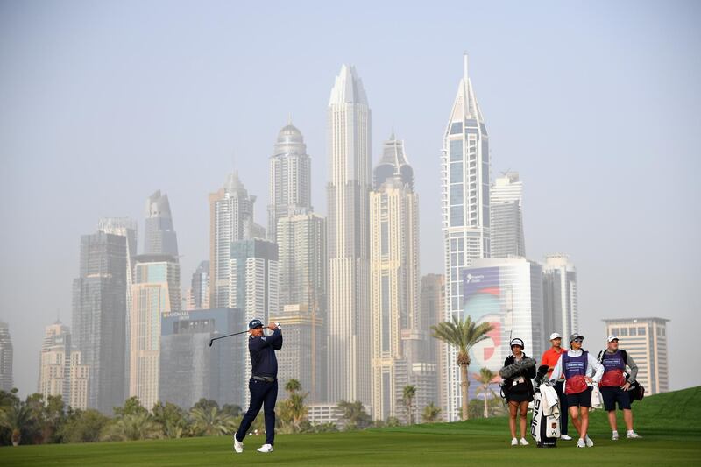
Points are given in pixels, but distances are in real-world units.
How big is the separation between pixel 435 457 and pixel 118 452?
21.6ft

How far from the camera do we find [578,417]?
2175cm

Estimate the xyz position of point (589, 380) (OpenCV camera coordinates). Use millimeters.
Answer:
(4249, 2619, 21328)

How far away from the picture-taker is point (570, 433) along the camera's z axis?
2875 cm

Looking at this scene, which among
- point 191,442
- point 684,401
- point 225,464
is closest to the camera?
point 225,464

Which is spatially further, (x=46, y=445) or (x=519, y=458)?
(x=46, y=445)

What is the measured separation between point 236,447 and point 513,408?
5086 mm

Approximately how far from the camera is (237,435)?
20969mm

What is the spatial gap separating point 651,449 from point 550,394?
6.89ft

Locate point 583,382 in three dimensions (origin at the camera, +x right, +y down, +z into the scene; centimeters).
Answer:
(414, 265, 2133)

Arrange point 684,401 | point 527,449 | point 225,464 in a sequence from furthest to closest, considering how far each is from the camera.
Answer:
point 684,401 → point 527,449 → point 225,464

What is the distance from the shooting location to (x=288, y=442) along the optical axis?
25.0 metres

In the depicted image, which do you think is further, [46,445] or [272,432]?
[46,445]

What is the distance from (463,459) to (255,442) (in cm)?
834

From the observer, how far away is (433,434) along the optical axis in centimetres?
3256

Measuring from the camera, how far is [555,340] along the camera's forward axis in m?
22.0

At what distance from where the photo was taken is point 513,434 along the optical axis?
865 inches

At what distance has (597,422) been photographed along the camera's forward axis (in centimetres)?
3409

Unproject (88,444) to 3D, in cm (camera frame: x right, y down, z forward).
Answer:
(-578, 467, 2648)

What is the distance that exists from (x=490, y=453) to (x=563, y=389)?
2510 millimetres

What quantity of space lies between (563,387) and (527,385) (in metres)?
0.66

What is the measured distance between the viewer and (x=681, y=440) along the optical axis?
956 inches
